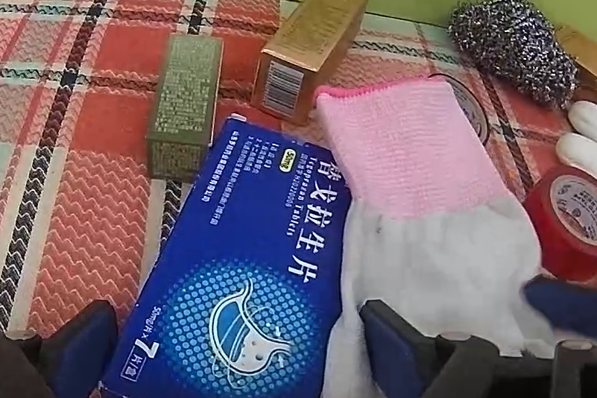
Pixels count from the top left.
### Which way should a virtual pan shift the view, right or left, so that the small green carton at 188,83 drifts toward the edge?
right

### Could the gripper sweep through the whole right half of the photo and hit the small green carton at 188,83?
no

